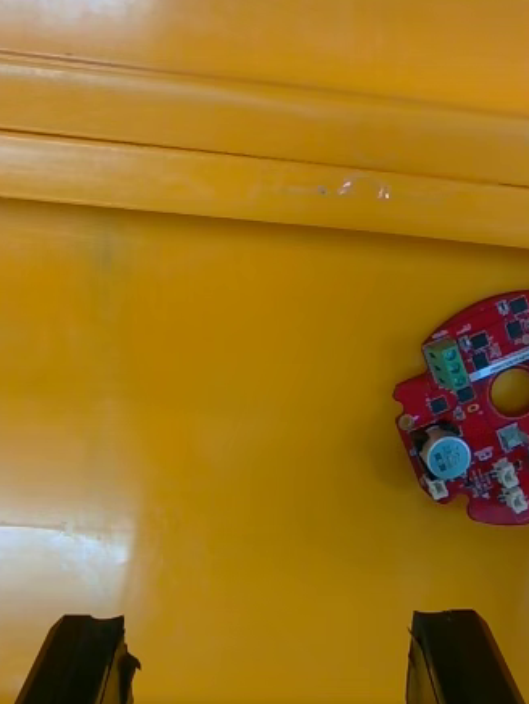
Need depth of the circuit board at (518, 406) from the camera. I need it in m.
0.238

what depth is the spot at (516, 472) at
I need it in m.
0.237

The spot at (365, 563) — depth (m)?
0.268

